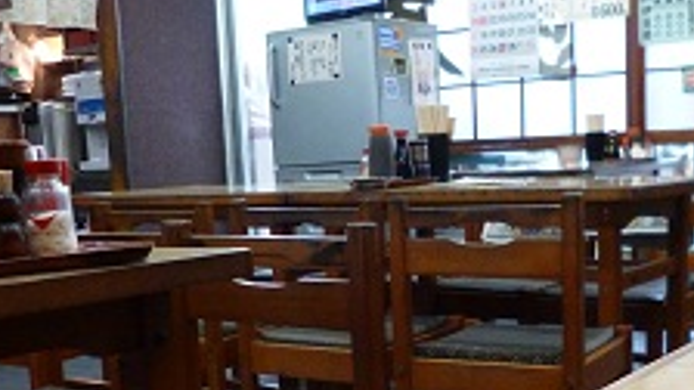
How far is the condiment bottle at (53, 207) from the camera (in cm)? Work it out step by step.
Endpoints: (41, 158), (55, 256)
Real size ≈ 11.4 cm
Size in pixels = √((55 - 41)² + (256 - 158)²) = 99 px
Focal length ≈ 1020 px
Distance = focal length · real size / size in pixels = 1020 · 11.4 / 99 = 117.5 cm
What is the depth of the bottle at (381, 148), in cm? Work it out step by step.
Endpoints: (382, 124), (382, 179)
Real size ≈ 18.2 cm
Size in pixels = 179 - 124 = 55 px
Distance = focal length · real size / size in pixels = 1020 · 18.2 / 55 = 337.5 cm
